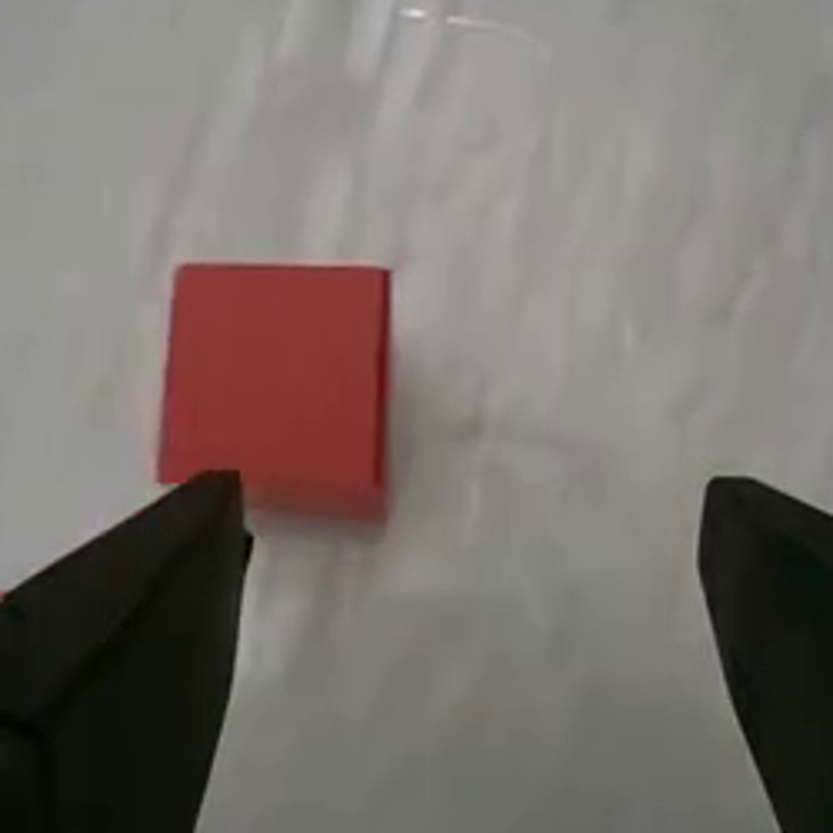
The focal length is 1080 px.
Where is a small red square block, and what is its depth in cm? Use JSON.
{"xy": [274, 381], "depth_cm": 14.1}
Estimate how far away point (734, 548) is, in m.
0.10
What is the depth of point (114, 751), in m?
0.07
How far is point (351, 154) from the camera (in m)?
0.18
